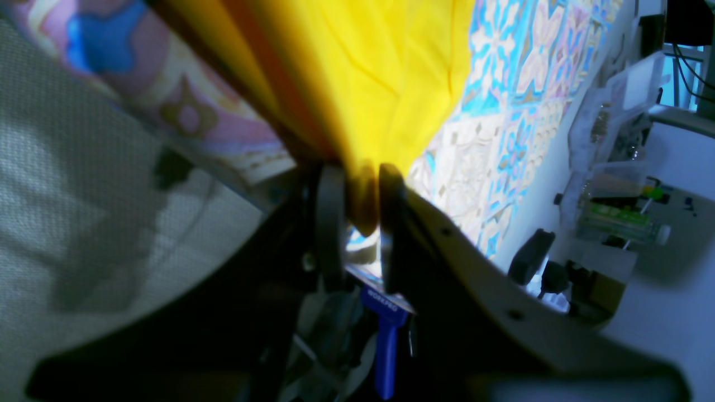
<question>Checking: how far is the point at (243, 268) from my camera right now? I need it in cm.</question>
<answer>6.9</answer>
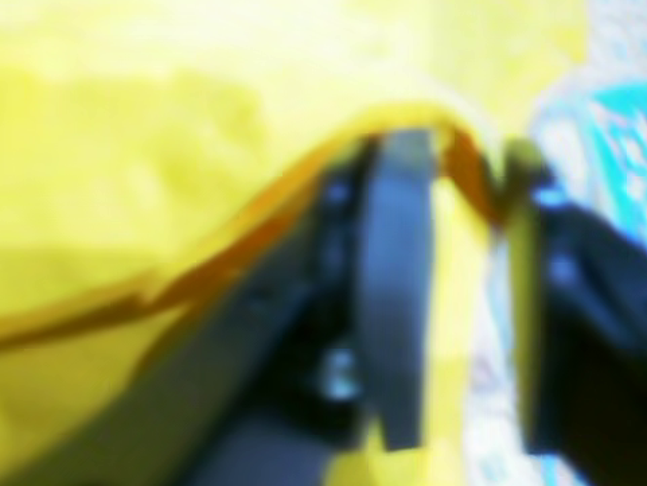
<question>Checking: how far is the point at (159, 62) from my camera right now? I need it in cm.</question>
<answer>18.3</answer>
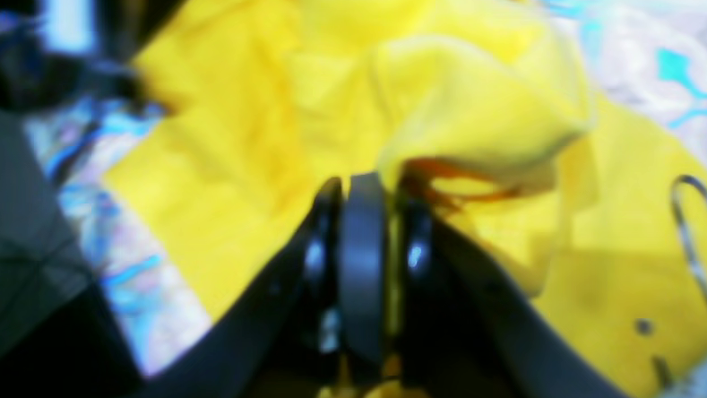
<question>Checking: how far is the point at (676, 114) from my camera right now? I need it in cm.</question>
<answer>20.2</answer>
